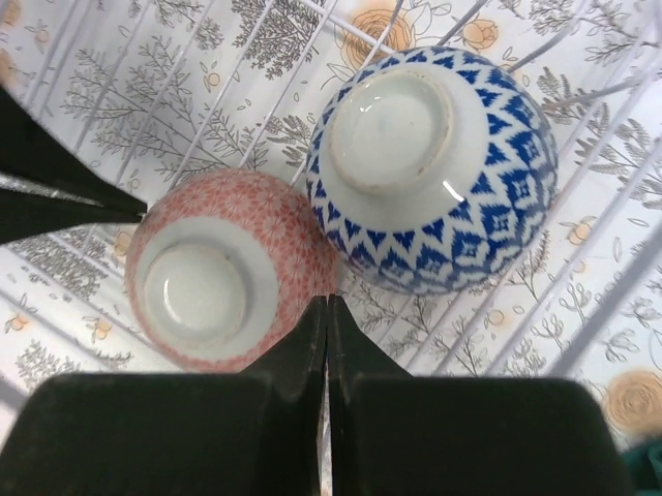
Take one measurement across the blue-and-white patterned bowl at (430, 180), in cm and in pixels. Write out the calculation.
Real span ≈ 9.7 cm
Edge pixels: (343, 258), (516, 84)
Span in the image = √((516 − 343)² + (258 − 84)²) = 245 px
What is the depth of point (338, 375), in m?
0.078
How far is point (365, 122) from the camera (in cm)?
15.4
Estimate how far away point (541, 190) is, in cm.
15.5
